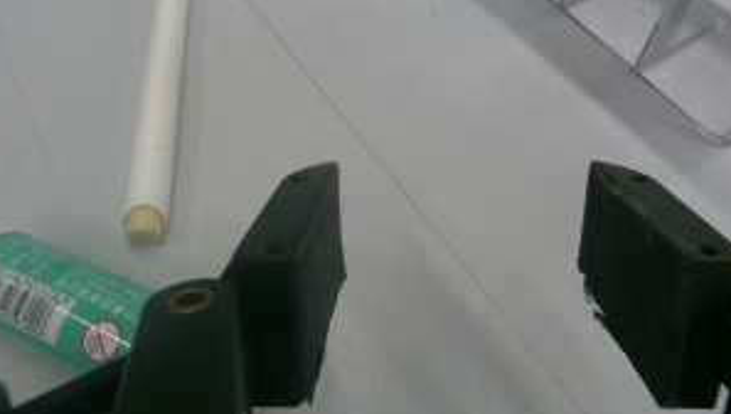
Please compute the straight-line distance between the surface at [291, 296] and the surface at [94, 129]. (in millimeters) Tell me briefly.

The distance from the surface at [291, 296] to the surface at [94, 129] is 157 mm.

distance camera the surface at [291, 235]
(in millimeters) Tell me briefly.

The surface at [291, 235] lies at roughly 76 mm from the camera.

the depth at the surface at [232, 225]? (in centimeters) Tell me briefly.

The camera is separated from the surface at [232, 225] by 17.5 cm.

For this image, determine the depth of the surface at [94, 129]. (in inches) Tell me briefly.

Measured from the camera, the surface at [94, 129] is 7.7 in away.

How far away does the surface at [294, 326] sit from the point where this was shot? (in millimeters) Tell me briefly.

Measured from the camera, the surface at [294, 326] is 73 mm away.

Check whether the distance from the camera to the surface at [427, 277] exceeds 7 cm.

Yep

